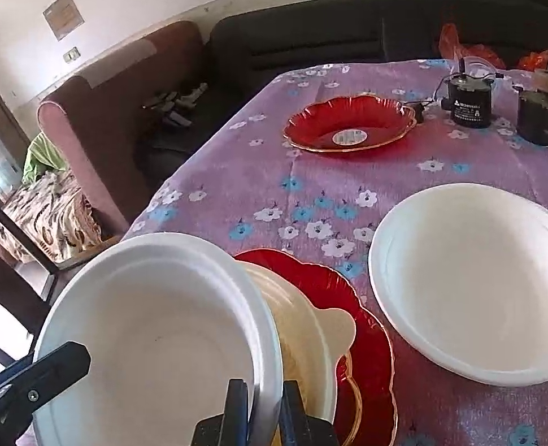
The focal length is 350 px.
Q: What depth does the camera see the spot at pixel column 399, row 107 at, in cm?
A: 41.1 cm
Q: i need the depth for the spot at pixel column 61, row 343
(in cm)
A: 14.9 cm
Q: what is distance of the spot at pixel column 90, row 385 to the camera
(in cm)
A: 15.1 cm
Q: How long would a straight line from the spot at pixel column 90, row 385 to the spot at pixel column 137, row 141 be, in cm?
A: 137.6 cm
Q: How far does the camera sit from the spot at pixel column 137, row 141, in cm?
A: 136.7 cm
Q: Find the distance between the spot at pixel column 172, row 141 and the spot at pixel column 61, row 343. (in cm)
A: 126.9 cm
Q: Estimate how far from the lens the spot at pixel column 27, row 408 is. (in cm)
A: 10.4 cm
